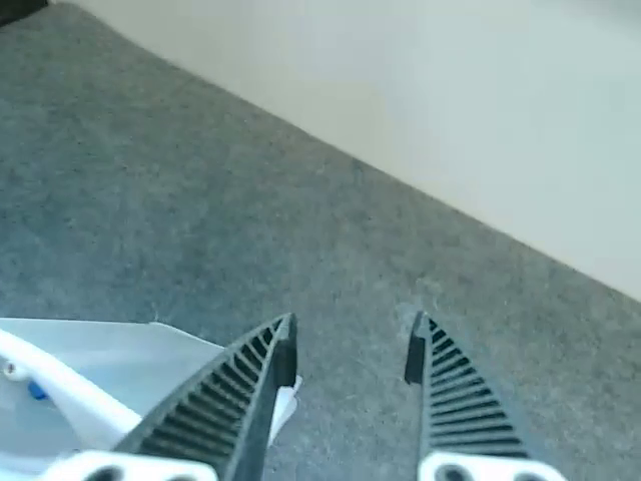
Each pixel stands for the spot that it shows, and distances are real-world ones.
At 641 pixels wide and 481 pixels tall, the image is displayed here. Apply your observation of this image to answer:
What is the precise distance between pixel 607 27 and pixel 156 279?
0.362 m

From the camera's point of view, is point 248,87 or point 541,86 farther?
point 248,87

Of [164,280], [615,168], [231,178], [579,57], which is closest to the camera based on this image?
[579,57]

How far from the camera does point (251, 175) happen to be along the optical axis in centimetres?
44.1

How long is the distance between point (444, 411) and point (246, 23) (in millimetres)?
423

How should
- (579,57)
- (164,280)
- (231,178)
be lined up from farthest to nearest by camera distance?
(231,178) > (164,280) > (579,57)

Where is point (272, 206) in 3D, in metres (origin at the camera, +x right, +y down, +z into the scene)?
(-0.056, -0.032, 0.422)

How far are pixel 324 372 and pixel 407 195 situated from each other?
0.634 ft

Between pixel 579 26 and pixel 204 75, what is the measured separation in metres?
0.380

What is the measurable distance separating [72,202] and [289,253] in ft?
0.662

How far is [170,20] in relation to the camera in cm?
48.1

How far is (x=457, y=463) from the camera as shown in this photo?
77 millimetres

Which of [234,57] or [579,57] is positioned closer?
[579,57]

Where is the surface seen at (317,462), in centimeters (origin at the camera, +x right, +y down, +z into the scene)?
(-1.0, 14.9, 30.6)

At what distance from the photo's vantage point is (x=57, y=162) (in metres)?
0.430

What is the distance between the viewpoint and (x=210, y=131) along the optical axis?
47.0 cm

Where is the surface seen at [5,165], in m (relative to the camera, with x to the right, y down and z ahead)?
(-0.306, -0.070, 0.423)

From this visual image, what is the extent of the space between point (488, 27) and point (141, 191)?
32.0 cm

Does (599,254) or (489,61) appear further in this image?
(599,254)

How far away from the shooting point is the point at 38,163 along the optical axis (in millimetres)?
428

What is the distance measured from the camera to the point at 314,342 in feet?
1.155

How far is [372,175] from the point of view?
45.4 centimetres

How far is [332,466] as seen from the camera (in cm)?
30.6
